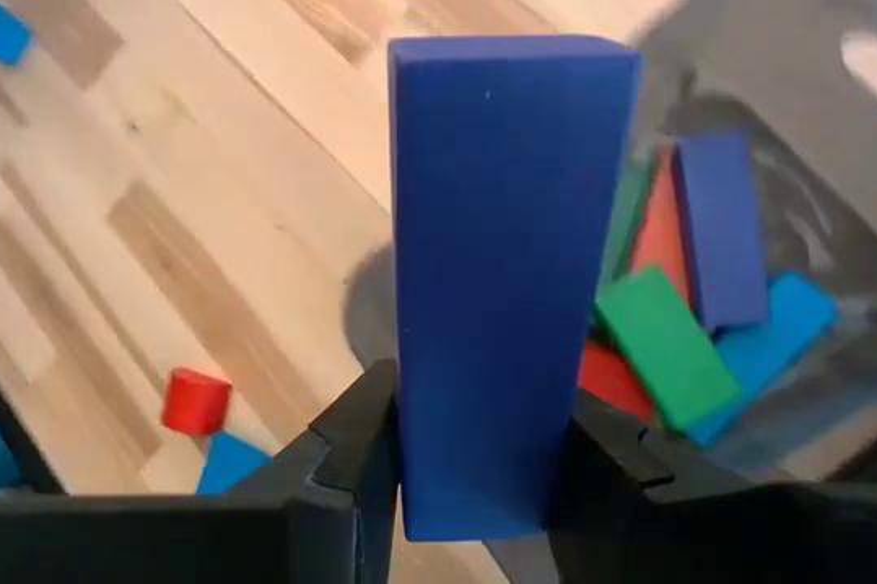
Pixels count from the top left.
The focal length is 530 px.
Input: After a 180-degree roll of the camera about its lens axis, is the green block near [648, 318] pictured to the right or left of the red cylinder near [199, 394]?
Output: left
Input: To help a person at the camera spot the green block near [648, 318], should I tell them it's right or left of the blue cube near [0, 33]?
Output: right
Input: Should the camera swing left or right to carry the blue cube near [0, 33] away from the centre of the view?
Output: right
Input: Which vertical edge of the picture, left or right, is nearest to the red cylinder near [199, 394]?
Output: left
